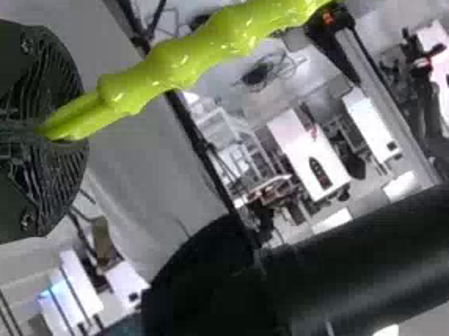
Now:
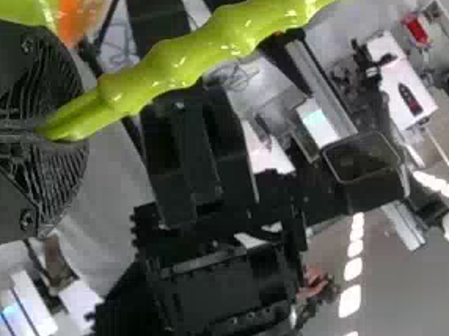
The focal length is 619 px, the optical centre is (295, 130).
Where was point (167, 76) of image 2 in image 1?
moved
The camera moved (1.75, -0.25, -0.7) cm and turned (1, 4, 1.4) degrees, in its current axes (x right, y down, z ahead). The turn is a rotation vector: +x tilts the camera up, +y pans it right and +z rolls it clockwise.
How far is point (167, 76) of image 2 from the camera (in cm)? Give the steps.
In image 1: it moved, so can't triangulate
Depth by eye ≈ 18.9 cm
